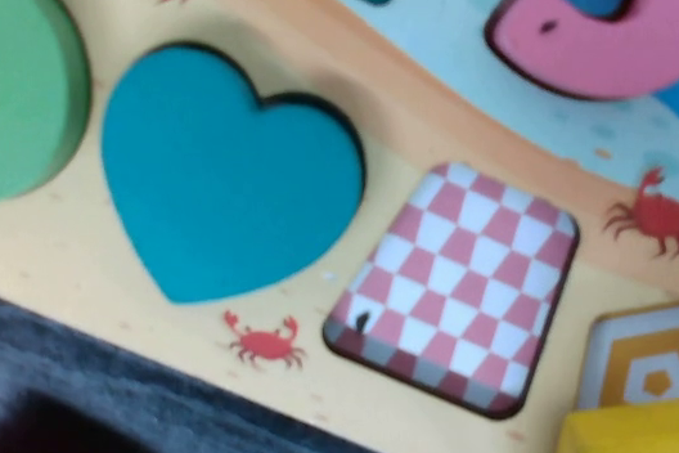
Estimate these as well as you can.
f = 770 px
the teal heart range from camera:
4.0 inches
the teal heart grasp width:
1.3 inches
